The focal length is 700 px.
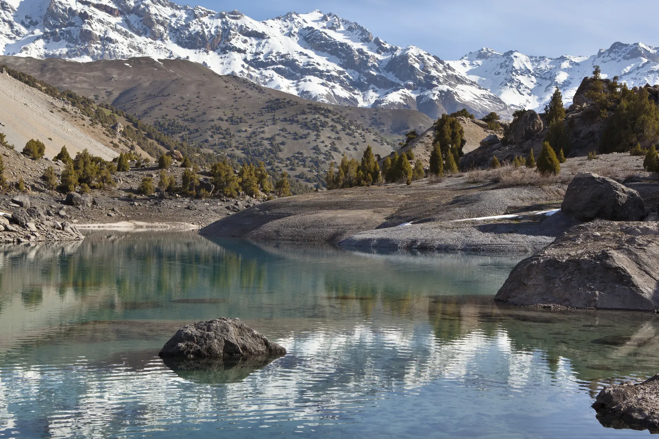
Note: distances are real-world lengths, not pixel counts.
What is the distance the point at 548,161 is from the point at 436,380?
195 feet

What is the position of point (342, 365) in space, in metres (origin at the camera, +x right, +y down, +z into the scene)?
(0.32, 3.54, 17.00)

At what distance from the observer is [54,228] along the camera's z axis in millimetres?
69201

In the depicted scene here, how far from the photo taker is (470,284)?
3362 centimetres

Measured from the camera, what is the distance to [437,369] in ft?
54.5

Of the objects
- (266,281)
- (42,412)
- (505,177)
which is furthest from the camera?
(505,177)

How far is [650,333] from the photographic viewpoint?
68.0 feet

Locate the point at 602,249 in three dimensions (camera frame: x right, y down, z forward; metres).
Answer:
(10.06, 1.11, 25.54)

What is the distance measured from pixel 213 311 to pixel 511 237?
31.2m

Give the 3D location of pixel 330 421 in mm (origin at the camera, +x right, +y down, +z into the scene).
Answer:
(13, 3641, 12675)

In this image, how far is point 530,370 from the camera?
16.6m

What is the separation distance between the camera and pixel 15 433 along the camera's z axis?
11865mm

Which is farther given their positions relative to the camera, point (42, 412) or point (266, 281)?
point (266, 281)

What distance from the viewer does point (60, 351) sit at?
1838cm

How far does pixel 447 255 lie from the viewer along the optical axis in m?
49.6

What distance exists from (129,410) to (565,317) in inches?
614

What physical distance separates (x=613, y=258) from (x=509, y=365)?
10004 millimetres

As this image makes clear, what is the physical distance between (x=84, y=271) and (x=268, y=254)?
17.6 metres

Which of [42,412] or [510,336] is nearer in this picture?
[42,412]

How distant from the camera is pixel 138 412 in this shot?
13.0 meters

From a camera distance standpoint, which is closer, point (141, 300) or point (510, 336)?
point (510, 336)

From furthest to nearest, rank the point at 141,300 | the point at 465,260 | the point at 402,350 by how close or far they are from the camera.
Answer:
the point at 465,260
the point at 141,300
the point at 402,350

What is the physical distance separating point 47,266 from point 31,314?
18864mm
